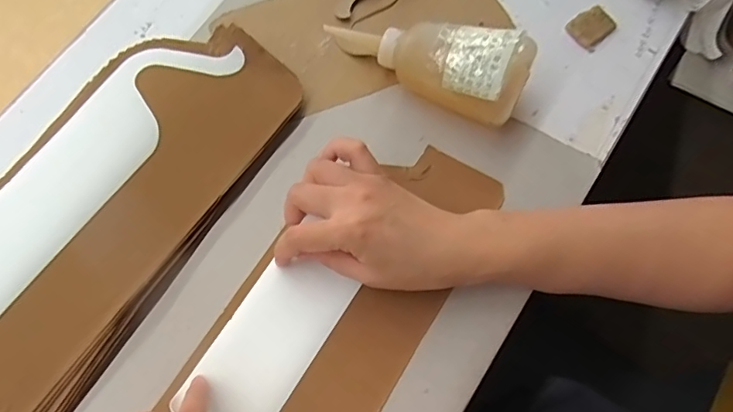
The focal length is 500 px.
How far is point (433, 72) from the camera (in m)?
0.382
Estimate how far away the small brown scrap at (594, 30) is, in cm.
44.6
